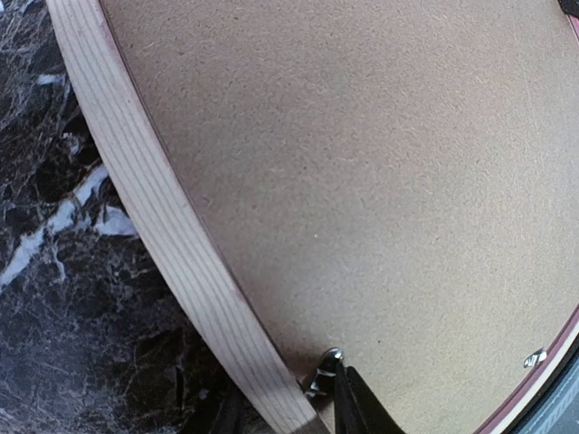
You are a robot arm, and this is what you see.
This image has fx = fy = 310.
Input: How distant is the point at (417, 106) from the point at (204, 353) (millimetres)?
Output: ~110 mm.
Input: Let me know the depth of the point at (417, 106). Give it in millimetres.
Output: ~96 mm.
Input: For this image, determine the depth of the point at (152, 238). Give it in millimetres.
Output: ~72 mm.
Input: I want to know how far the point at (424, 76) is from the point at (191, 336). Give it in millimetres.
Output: ~120 mm.
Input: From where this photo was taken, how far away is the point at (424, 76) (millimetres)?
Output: ~96 mm.
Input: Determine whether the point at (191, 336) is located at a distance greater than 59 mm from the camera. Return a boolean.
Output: True
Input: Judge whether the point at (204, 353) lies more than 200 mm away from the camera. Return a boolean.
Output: False
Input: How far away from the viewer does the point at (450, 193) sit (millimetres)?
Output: ~101 mm.
